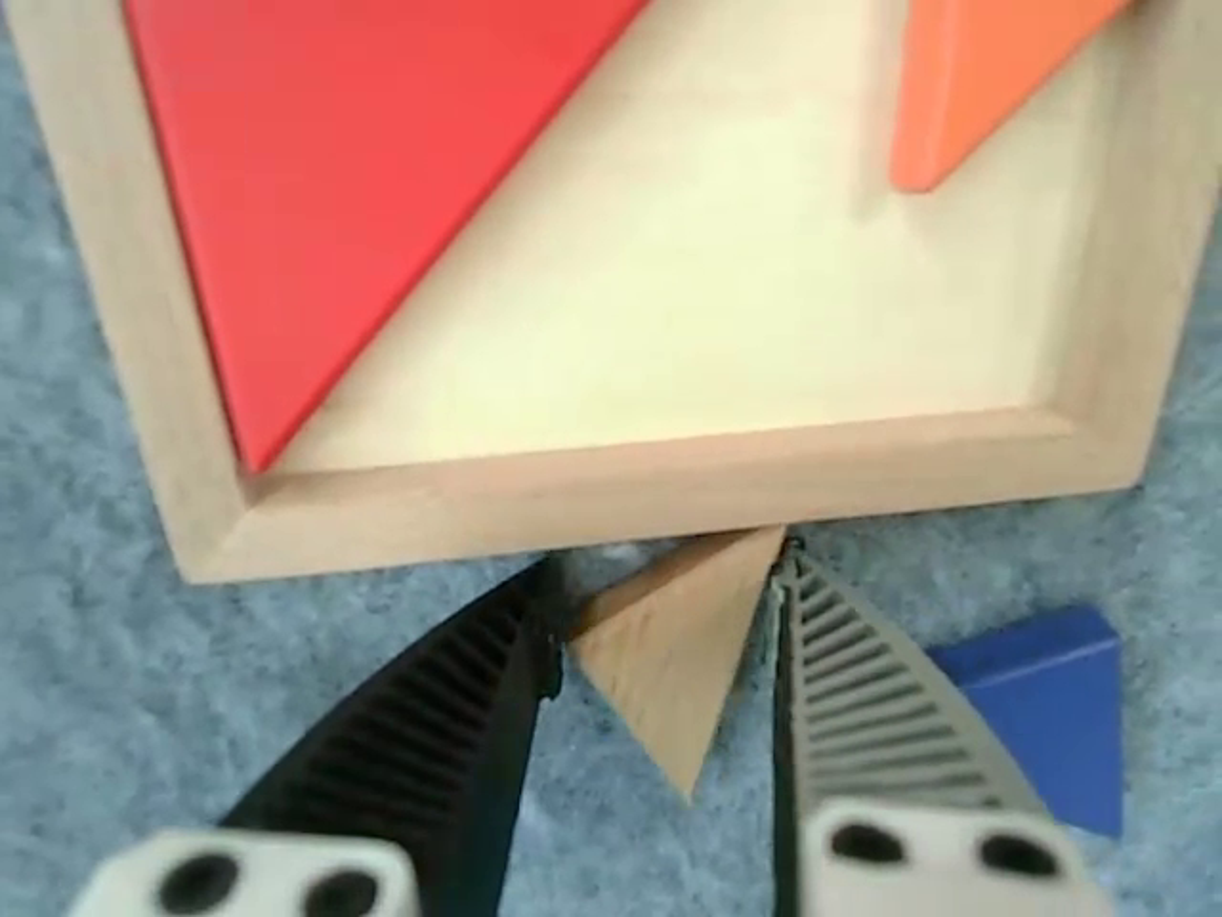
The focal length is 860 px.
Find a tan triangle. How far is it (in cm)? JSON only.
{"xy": [667, 661], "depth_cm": 11.8}
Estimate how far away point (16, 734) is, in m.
0.118
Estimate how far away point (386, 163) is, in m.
0.083
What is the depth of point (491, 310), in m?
0.099
